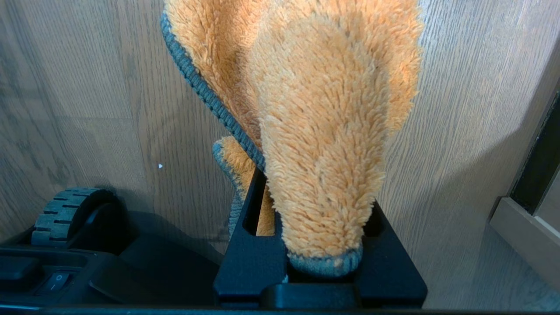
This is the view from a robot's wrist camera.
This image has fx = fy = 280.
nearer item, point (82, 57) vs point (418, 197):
point (82, 57)
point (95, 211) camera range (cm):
44.7
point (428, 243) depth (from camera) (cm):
52.4
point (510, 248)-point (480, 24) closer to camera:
point (480, 24)
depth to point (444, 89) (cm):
39.3
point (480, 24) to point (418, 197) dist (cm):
26.6
